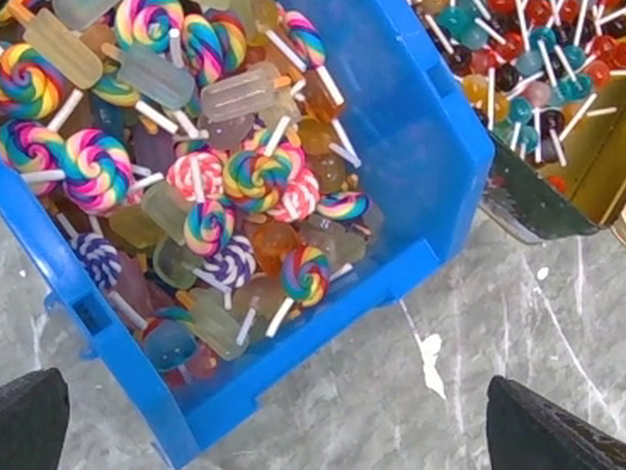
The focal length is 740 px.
<question>Which is closer: the point at <397, 251>, the point at <33, 382>? Answer in JSON.</question>
<answer>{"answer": "point at <33, 382>"}</answer>
<question>depth of the point at <70, 373>
Measure in cm. Answer in JSON.</question>
<answer>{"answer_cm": 31.0}</answer>
<question>What depth does the camera see the point at <48, 375> at? Measure in cm. Answer in JSON.</question>
<answer>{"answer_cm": 13.9}</answer>
<question>How far into the scene is the point at <119, 257>, counting from the camera? Measure in cm. Answer in JSON.</question>
<answer>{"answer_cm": 27.4}</answer>
<question>Can you tell how far the point at <24, 34> is from the camera? Measure in cm. Answer in JSON.</question>
<answer>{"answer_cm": 26.2}</answer>
